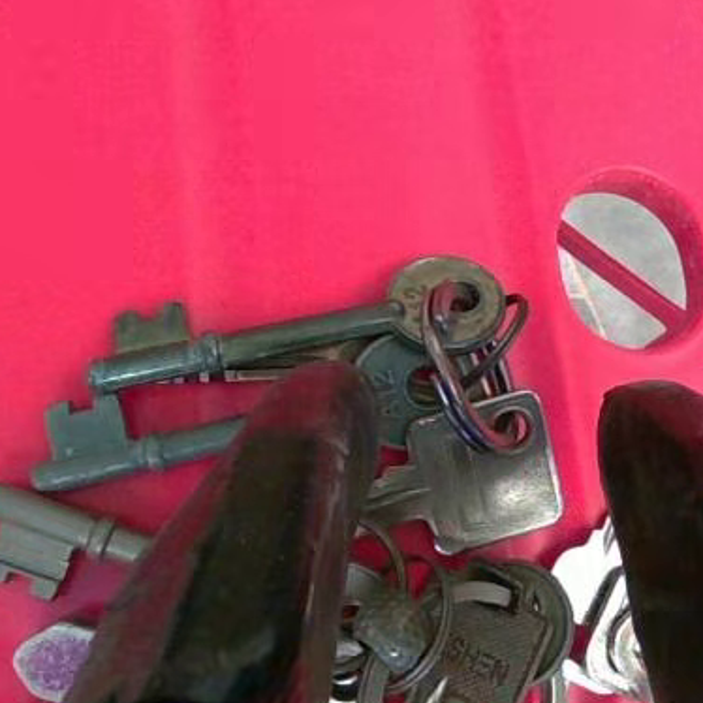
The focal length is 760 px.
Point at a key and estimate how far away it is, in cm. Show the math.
Pixel: (478, 497)
Edge pixels: (440, 417), (478, 545)
Size in the image = sqrt((478 - 440)^2 + (545 - 417)^2) = 134 px
Actual size: about 2.1 cm
Depth = focal length * actual size / size in the image = 760 * 2.1 / 134 = 11.9 cm
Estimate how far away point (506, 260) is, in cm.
13.7
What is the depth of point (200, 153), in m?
0.134
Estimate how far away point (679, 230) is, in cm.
14.4
